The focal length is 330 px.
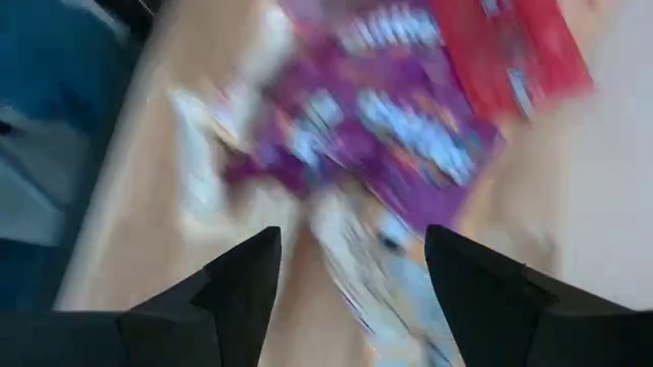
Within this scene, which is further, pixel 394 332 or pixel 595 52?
pixel 595 52

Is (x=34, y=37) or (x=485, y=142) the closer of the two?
(x=485, y=142)

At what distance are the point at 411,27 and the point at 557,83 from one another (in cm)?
7.4

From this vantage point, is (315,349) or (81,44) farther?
(81,44)

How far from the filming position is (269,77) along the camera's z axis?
0.522ft

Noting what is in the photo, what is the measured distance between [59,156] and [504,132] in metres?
0.228

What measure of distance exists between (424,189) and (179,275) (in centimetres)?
12.3

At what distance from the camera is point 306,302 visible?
0.506ft

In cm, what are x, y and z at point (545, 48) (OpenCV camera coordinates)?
(10.5, -6.4, 15.5)

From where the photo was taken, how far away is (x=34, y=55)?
0.174 metres

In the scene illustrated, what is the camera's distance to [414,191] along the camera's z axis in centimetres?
14.5

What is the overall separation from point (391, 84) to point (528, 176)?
0.082 metres

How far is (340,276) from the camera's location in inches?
5.60

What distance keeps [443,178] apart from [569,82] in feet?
0.265

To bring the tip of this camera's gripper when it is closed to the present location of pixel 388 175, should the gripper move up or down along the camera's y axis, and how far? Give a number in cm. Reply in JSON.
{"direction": "up", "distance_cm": 2.2}

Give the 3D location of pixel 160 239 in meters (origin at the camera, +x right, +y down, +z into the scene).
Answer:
(-0.081, 0.027, 0.164)

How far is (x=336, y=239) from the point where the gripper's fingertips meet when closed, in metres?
0.035

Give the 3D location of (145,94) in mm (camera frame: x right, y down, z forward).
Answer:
(-97, -49, 179)

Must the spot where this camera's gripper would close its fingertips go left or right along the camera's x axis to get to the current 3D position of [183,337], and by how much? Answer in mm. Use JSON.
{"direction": "left", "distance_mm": 31}

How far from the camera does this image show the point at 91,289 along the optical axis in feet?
0.527

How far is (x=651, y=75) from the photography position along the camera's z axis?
167mm

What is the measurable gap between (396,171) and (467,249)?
6.6 centimetres

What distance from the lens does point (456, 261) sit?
0.086 meters

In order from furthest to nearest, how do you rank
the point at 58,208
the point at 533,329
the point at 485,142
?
the point at 58,208 > the point at 485,142 > the point at 533,329

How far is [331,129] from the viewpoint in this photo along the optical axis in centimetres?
15.0

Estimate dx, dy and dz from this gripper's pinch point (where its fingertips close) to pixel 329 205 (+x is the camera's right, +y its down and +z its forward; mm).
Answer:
(-8, -9, 41)

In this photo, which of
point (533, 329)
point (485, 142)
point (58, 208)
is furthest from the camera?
point (58, 208)
